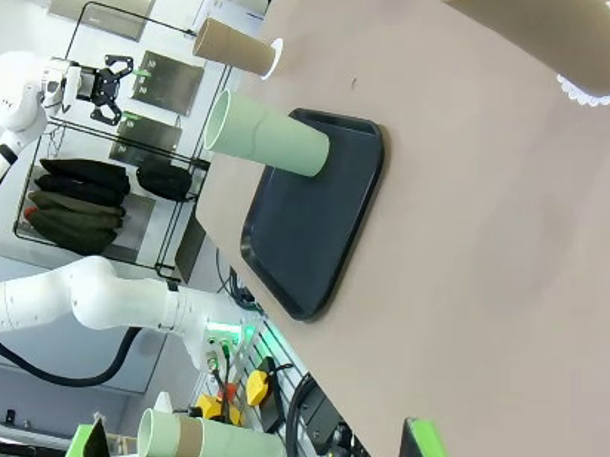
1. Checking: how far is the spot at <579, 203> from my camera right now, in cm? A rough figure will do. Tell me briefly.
Roughly 37 centimeters.
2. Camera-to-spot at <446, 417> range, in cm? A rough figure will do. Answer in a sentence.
I'd say 42 centimeters.
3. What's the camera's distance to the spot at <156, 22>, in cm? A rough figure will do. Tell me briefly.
Looks like 415 centimeters.
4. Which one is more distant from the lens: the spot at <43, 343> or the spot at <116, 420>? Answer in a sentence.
The spot at <116, 420> lies farther out.
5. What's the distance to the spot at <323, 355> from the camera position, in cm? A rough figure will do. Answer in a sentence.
It's roughly 61 centimeters from the lens.
